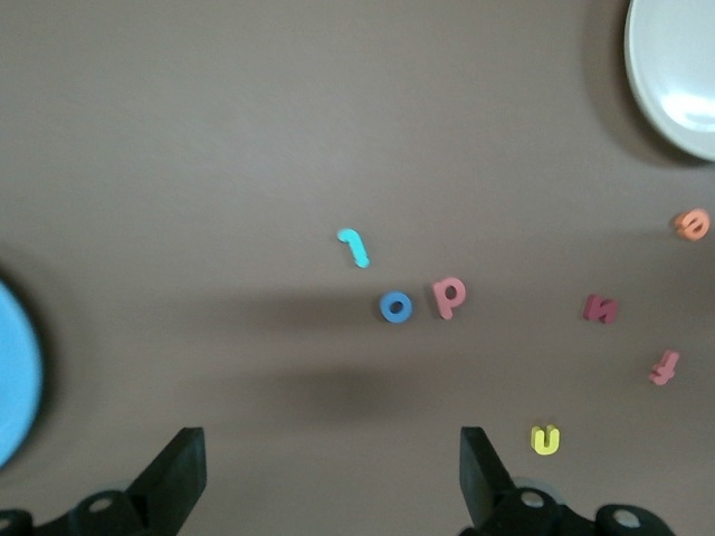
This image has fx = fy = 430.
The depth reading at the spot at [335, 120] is 33.3 cm.
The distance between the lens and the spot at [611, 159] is 36.7 cm.
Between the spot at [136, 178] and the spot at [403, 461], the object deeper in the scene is the spot at [403, 461].
